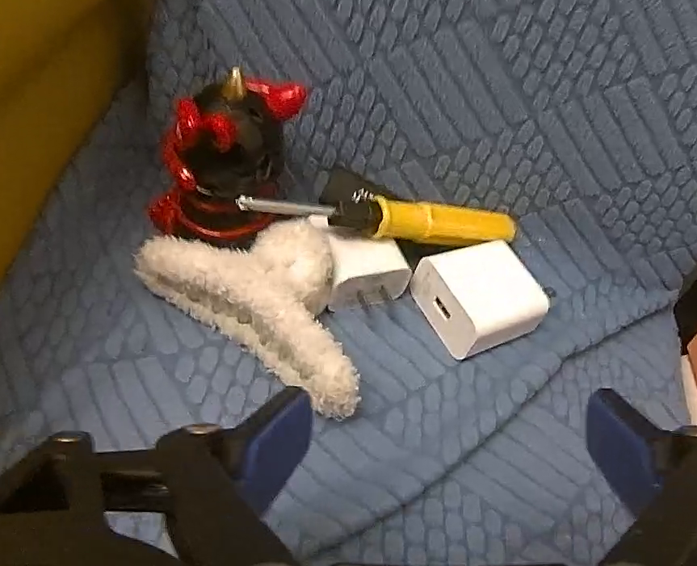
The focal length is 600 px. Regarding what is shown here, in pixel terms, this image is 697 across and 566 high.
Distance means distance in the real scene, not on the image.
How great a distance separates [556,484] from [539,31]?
223 millimetres

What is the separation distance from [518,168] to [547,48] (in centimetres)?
7.1

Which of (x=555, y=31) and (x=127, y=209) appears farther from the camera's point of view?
(x=127, y=209)

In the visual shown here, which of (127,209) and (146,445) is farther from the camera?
(127,209)

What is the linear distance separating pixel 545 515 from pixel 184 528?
0.748 ft

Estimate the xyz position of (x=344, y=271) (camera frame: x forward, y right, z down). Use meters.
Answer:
(0.292, -0.002, -0.005)

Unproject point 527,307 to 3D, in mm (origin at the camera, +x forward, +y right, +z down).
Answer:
(302, 91, 13)

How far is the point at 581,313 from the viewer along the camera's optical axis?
0.34 metres

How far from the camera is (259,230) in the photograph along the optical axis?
297 millimetres

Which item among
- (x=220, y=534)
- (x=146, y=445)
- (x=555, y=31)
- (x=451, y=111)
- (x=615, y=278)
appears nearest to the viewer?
(x=220, y=534)

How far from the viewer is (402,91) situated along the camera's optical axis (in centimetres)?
30.2

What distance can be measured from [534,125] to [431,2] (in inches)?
3.39

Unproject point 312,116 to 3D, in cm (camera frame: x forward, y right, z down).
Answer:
(31.5, -2.1, -8.8)

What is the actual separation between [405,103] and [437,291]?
9.9 cm

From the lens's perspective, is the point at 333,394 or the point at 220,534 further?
the point at 333,394

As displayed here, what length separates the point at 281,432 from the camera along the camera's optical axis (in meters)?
0.12

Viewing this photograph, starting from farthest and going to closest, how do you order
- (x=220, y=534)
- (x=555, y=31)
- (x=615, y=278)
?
(x=615, y=278)
(x=555, y=31)
(x=220, y=534)

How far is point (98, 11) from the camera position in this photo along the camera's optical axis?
0.26 meters

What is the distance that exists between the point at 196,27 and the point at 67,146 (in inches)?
3.56

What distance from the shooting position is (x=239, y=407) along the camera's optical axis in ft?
0.86

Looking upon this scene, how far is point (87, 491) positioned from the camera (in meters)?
0.08

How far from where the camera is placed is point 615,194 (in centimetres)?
32.2

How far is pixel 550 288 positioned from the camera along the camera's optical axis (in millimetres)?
353
